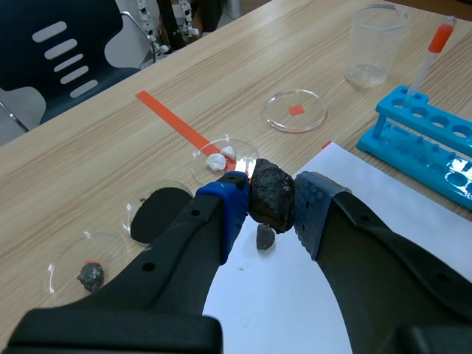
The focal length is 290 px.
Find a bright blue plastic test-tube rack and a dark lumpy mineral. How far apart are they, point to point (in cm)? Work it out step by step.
Bright blue plastic test-tube rack: pixel (436, 166), depth ≈ 33.5 cm
Dark lumpy mineral: pixel (273, 186), depth ≈ 14.9 cm
Offset across the image ≈ 21.5 cm
Depth offset = 33.5 − 14.9 = 18.6 cm
Total distance = √(offset across the image² + depth offset²) = √(21.5² + 18.6²) = 28.4 cm
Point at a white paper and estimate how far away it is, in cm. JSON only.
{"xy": [273, 302], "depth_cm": 27.9}
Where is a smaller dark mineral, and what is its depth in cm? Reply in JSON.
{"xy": [91, 276], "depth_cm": 30.5}
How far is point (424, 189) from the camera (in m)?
0.334
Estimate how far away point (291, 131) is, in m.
0.414
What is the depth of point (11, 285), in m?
0.320
